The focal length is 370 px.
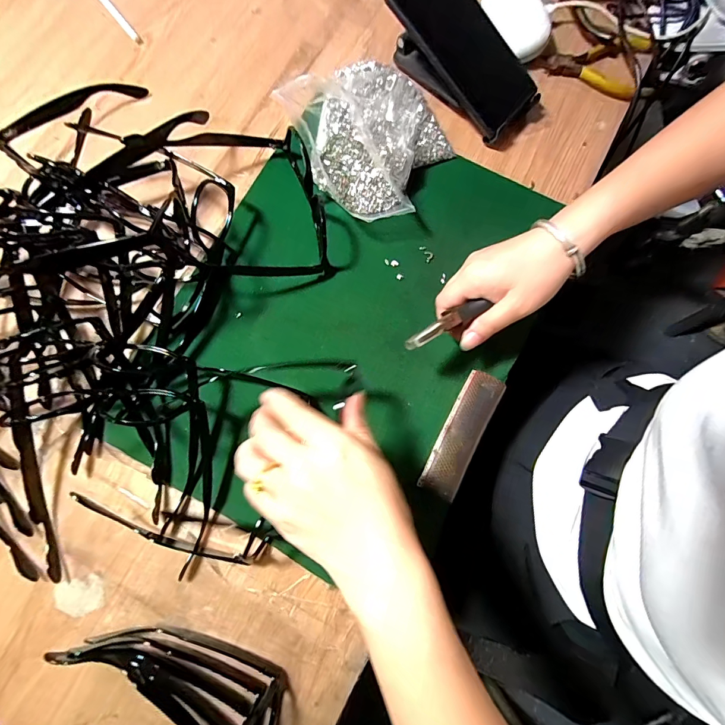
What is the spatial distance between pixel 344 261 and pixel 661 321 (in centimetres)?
128.8

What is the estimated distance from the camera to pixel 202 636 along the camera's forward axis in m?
0.303

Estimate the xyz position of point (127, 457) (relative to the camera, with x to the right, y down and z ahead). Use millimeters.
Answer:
(-212, 86, 332)

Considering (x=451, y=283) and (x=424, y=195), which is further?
(x=424, y=195)

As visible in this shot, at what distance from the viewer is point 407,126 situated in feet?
1.203

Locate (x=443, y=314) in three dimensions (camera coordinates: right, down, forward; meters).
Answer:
(0.067, -0.040, 0.307)

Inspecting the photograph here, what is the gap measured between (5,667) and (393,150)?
561 mm

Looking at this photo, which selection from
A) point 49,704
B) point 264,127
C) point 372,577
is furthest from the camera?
point 264,127

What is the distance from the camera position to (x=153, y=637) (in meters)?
0.298

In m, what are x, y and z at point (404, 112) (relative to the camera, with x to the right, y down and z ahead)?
(0.042, -0.249, 0.366)

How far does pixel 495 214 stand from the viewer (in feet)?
1.257

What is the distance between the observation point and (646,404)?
349mm

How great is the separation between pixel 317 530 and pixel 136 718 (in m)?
0.260

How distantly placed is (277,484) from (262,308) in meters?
0.192

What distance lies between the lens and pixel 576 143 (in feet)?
1.313

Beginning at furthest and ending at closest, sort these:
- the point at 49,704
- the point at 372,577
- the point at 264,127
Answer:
the point at 264,127, the point at 49,704, the point at 372,577

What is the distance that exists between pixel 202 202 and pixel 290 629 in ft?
1.341

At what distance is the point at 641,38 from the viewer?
0.416m

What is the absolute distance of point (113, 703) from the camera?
0.297 metres

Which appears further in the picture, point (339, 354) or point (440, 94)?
point (440, 94)

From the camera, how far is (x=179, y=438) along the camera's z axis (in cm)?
33.5

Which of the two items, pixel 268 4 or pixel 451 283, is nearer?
pixel 451 283

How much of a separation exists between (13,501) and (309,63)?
52.6cm
